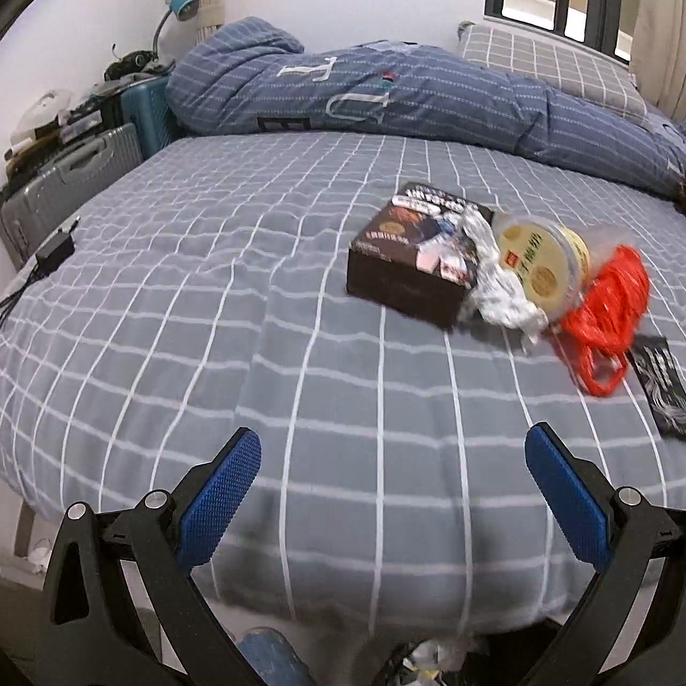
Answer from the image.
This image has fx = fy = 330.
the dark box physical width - 91mm
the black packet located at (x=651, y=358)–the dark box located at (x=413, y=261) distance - 234mm
